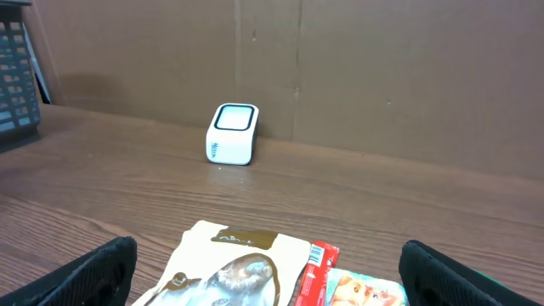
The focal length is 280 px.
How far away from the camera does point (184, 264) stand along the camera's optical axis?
294 mm

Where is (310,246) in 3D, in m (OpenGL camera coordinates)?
(0.050, -0.115, -0.334)

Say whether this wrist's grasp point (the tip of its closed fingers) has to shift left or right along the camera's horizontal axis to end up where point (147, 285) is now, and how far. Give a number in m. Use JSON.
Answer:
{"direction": "left", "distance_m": 0.129}

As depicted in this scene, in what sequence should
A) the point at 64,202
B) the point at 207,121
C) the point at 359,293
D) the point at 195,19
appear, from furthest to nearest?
the point at 207,121 → the point at 195,19 → the point at 64,202 → the point at 359,293

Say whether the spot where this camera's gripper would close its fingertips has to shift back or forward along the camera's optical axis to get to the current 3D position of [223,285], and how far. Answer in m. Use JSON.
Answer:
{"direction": "forward", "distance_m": 0.174}

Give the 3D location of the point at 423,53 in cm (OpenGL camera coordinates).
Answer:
(27.7, 17.7, -49.2)

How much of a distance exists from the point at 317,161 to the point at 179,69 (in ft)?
1.352

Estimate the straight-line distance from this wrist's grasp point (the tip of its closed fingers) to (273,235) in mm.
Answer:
261

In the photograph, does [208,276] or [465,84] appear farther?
[465,84]

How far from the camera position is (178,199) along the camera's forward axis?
1.407 ft

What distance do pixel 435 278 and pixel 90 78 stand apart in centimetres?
96.1

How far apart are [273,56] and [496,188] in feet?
1.595

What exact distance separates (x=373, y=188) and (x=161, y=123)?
1.821 feet

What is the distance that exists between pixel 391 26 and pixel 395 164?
25.9 cm

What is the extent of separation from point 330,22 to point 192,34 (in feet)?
1.033

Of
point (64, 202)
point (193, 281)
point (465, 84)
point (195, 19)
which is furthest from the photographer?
point (195, 19)

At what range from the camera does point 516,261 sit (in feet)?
1.082

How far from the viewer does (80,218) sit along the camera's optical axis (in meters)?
0.384

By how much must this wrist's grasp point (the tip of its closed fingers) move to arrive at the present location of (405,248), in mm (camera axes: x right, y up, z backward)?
(46, 2, 3)

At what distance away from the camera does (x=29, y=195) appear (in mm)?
426

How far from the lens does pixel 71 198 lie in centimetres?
42.5

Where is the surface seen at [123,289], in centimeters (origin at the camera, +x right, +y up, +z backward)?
(-4.7, -4.4, -8.8)

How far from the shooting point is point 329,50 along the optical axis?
546 millimetres

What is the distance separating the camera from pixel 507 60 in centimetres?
45.6

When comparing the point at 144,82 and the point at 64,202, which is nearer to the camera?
the point at 64,202

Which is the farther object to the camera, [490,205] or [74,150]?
[74,150]

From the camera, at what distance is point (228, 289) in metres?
0.264
